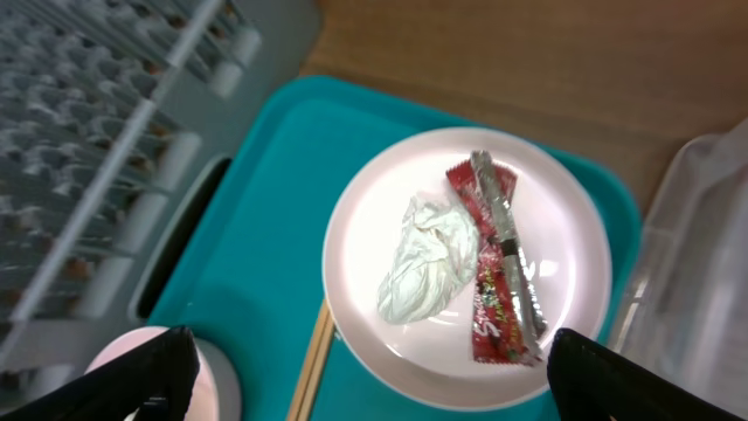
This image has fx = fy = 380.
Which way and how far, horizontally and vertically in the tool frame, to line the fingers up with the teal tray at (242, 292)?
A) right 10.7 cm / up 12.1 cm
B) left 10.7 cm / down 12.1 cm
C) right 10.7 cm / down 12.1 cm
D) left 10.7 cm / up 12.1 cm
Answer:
B) left 10.7 cm / down 12.1 cm
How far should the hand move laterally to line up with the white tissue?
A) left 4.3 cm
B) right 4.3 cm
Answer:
B) right 4.3 cm
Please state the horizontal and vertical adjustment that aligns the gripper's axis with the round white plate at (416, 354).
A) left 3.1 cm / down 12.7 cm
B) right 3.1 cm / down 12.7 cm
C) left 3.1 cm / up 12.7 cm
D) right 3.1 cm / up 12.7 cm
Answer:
B) right 3.1 cm / down 12.7 cm
